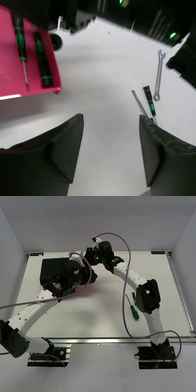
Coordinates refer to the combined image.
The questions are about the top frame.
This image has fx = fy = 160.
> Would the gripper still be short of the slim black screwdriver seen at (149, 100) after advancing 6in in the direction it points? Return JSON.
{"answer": true}
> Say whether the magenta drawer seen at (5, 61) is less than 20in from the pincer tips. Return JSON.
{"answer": true}
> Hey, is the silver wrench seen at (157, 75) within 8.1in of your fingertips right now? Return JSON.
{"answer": false}
